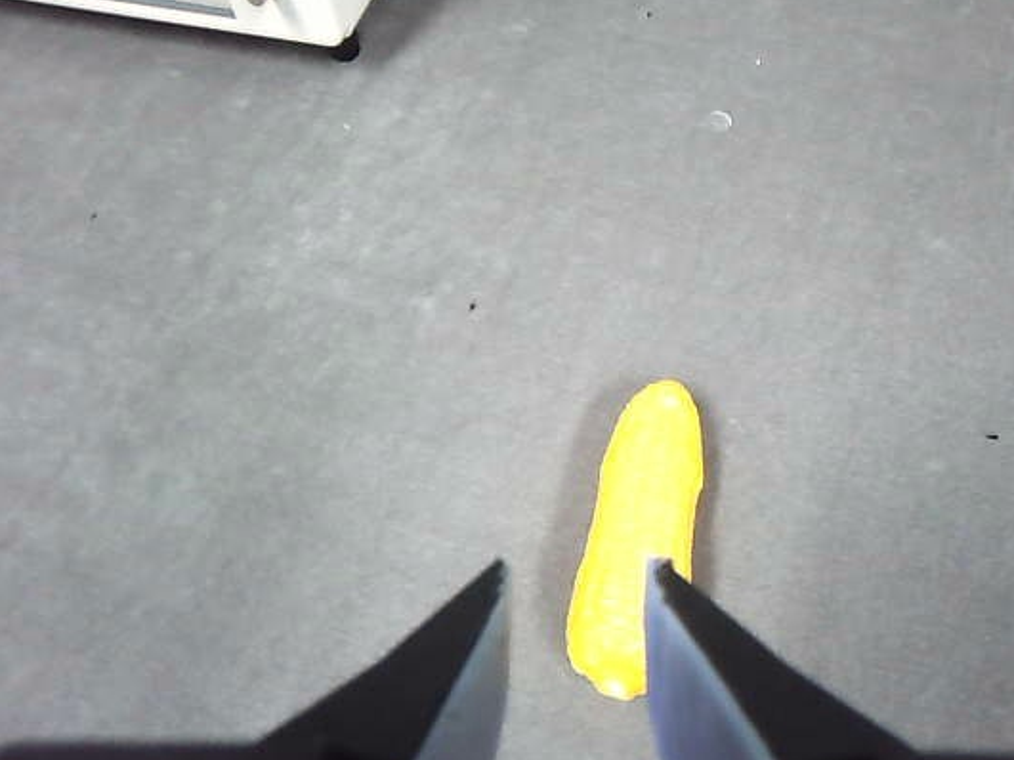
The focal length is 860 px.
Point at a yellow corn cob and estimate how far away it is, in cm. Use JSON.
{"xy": [652, 474], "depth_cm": 33.6}
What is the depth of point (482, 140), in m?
0.48
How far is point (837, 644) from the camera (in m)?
0.34
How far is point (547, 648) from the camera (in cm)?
34.2
